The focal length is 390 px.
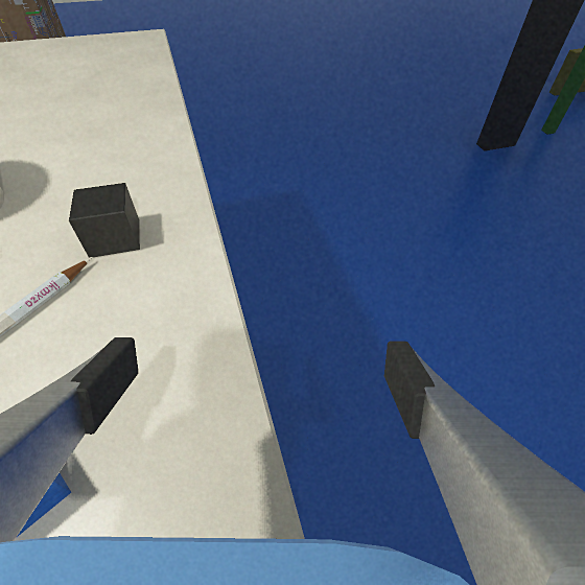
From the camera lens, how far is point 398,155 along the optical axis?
1856 millimetres

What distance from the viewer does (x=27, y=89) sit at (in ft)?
1.532

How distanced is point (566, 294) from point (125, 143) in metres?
1.420

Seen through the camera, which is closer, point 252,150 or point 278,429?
point 278,429

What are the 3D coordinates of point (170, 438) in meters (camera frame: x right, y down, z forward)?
(-0.062, 0.074, 0.196)

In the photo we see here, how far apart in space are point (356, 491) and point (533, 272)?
99.1 cm

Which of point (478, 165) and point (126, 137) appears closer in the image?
point (126, 137)

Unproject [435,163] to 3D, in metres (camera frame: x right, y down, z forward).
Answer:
(0.669, -0.605, 1.810)

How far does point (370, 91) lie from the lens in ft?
7.638

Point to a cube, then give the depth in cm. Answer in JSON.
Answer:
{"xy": [104, 219], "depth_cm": 25.9}

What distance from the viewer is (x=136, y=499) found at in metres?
0.177

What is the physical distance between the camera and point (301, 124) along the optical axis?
2.048 meters

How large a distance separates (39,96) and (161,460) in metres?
0.472

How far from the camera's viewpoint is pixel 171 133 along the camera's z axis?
0.399 m

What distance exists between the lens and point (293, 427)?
990mm

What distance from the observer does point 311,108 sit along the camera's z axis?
217.7cm

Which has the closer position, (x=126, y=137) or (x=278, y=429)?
(x=126, y=137)

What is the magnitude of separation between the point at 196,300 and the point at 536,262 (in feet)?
4.838
